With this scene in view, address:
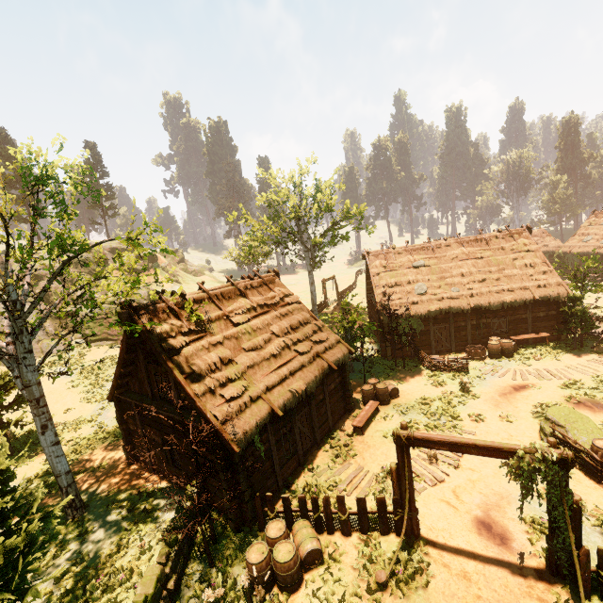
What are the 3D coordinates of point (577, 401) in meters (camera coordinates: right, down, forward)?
(12.70, 4.62, 13.89)

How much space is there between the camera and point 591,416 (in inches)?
511

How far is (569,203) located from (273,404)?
268 feet

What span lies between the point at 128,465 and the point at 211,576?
322 inches

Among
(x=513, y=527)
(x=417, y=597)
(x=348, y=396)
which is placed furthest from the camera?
(x=348, y=396)

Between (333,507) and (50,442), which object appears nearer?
(333,507)

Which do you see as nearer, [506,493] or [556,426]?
[506,493]

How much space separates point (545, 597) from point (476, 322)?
16.4 m

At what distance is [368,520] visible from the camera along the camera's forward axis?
32.6 feet

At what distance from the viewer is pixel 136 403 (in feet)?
43.7

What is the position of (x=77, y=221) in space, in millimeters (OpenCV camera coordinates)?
(-56499, -20102, 76125)

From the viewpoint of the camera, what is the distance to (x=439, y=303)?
21188 millimetres

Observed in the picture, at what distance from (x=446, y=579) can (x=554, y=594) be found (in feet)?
7.80

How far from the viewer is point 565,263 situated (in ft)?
129

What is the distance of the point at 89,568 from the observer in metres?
9.73

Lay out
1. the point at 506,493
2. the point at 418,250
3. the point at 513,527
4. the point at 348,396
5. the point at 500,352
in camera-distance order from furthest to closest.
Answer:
the point at 418,250
the point at 500,352
the point at 348,396
the point at 506,493
the point at 513,527

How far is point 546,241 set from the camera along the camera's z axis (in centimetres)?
4203

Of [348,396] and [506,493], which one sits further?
[348,396]

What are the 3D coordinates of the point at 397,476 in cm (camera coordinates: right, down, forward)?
(281, 513, 885)

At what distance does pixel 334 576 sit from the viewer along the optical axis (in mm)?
8406

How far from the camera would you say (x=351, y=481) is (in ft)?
38.3

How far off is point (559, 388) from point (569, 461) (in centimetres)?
1114

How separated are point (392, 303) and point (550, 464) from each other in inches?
602
